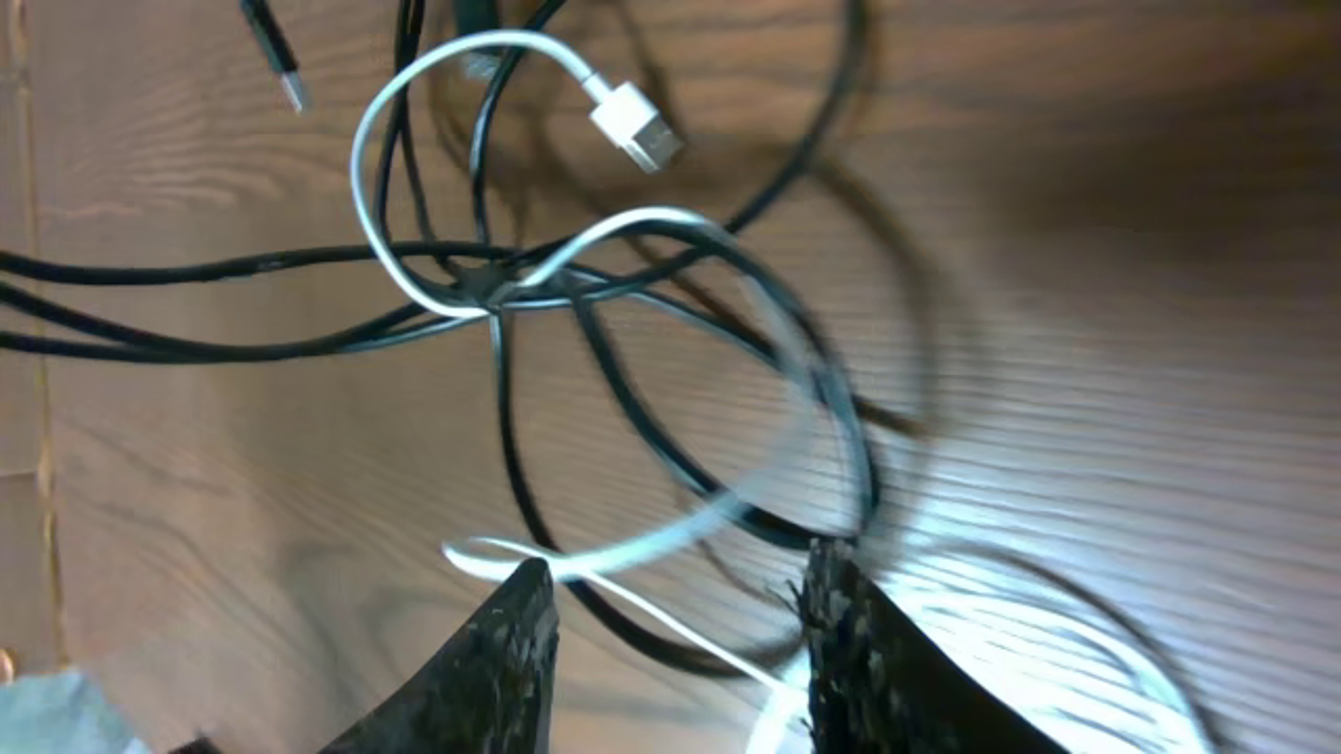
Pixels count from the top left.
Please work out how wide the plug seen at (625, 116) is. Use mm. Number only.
16
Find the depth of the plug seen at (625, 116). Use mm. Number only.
210
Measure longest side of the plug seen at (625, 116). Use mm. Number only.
29
